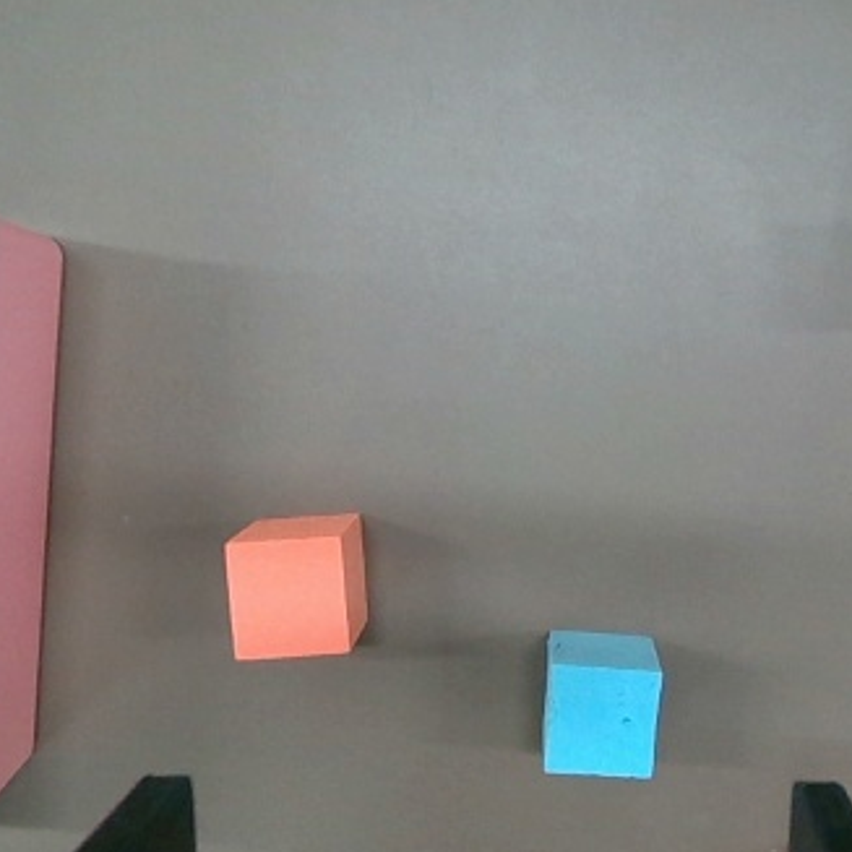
From the camera's view, if the gripper moved a little leftward, would the space between it and the orange block at pixel (295, 569) get smaller or larger?
A) larger
B) smaller
B
If the image were rotated by four quarter turns, would the blue block at pixel (600, 673) sit on the right or left?
A) right
B) left
A
Suppose the arm on whichever side of the frame is closer handles the blue block at pixel (600, 673). Is that the left-side arm?
A) no
B) yes
A
